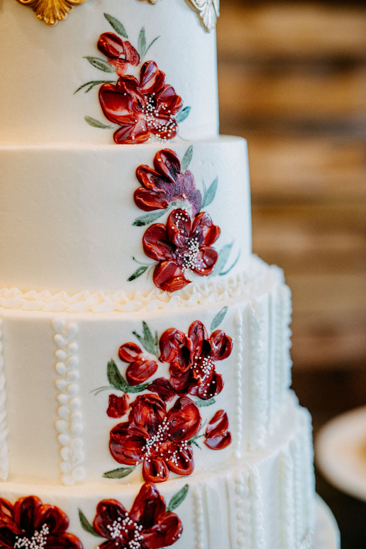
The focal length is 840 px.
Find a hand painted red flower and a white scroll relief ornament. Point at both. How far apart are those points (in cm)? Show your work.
Hand painted red flower: pixel (156, 437), depth ≈ 58.6 cm
White scroll relief ornament: pixel (68, 402), depth ≈ 57.1 cm
Difference in the image plane ≈ 6.5 cm
Depth difference = 58.6 - 57.1 = 1.5 cm
Total distance = √(difference in the image plane² + depth difference²) = √(6.5² + 1.5²) = 6.7 cm
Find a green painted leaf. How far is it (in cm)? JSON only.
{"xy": [93, 84], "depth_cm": 58.5}
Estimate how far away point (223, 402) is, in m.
0.613
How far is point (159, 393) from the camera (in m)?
0.583
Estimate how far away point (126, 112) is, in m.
0.593
